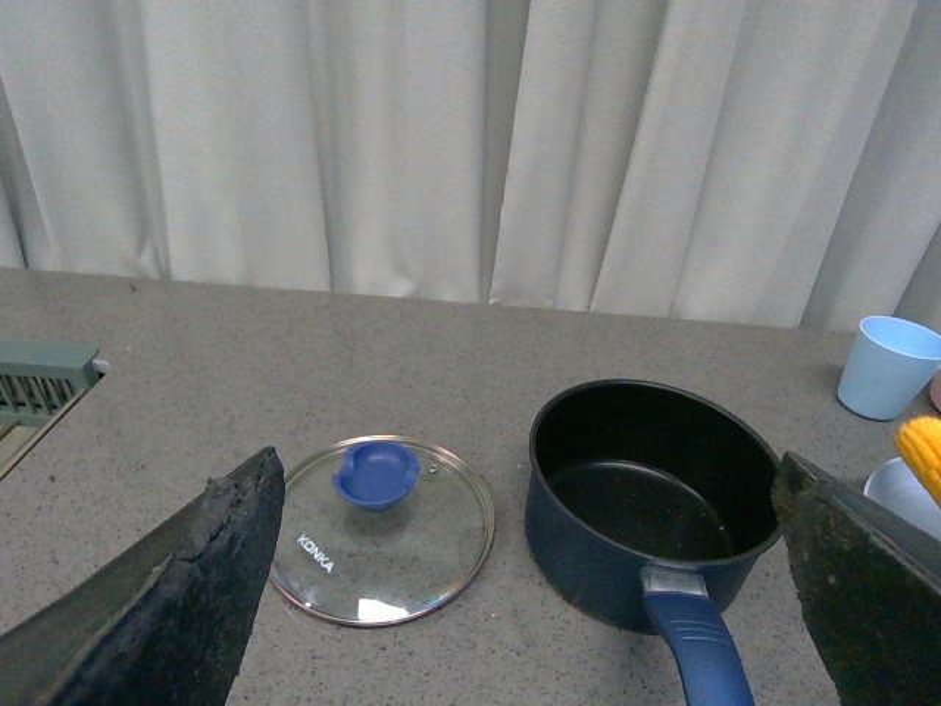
Prompt: How far off are the gripper fingertips from the pot located at (655,502)? Reply in plain English.
Response: 0.396 meters in a straight line.

